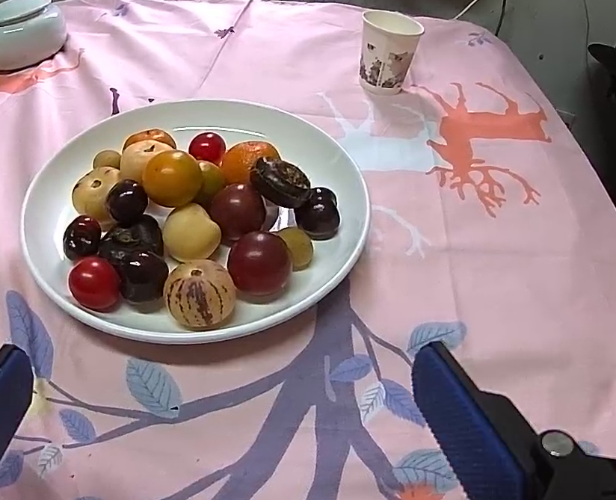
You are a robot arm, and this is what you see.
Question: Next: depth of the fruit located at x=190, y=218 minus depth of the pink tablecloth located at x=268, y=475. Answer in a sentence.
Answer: Subtracting the depth of the pink tablecloth located at x=268, y=475 from that of the fruit located at x=190, y=218 gives 6.5 centimetres.

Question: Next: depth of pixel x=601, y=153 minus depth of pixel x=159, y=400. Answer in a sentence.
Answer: Subtracting the depth of pixel x=159, y=400 from that of pixel x=601, y=153 gives 104.8 centimetres.

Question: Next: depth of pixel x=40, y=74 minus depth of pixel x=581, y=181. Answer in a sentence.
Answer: Subtracting the depth of pixel x=581, y=181 from that of pixel x=40, y=74 gives 7.9 centimetres.

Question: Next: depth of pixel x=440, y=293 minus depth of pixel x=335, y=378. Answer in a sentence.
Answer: Subtracting the depth of pixel x=335, y=378 from that of pixel x=440, y=293 gives 4.9 centimetres.

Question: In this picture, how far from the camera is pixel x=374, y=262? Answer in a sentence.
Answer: Seen from the camera, pixel x=374, y=262 lies at a depth of 32.9 centimetres.

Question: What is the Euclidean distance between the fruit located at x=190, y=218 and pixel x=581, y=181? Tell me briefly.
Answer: Straight-line distance, the fruit located at x=190, y=218 to pixel x=581, y=181: 38.3 centimetres.

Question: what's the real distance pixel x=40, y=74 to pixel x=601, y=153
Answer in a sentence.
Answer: Taking depth into account, pixel x=40, y=74 and pixel x=601, y=153 are 156.3 centimetres apart.

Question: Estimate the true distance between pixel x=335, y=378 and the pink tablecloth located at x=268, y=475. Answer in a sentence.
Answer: The pink tablecloth located at x=268, y=475 lies at a distance from pixel x=335, y=378 of about 6.9 centimetres.

